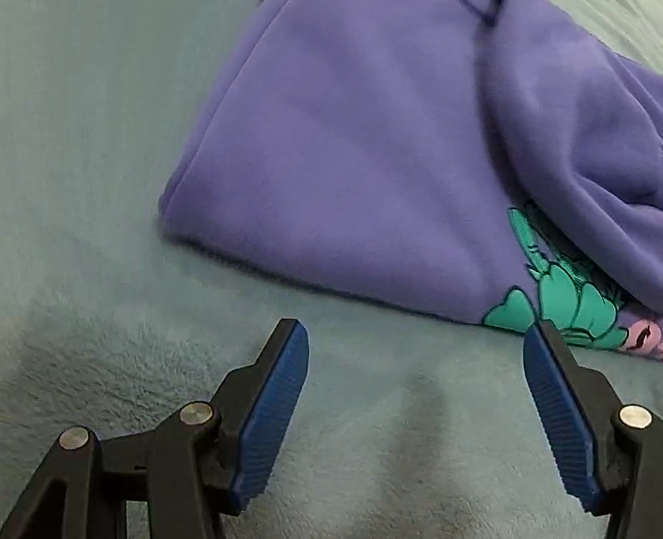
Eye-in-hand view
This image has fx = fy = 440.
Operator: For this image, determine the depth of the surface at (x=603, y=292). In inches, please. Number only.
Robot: 8.0
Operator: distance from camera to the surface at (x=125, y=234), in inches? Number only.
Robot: 6.5
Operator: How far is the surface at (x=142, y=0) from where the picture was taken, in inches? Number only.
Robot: 8.6
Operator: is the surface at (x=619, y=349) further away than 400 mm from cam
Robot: No
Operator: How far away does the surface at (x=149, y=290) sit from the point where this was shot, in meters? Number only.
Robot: 0.160
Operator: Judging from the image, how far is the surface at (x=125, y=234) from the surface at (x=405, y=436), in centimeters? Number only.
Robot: 13.6
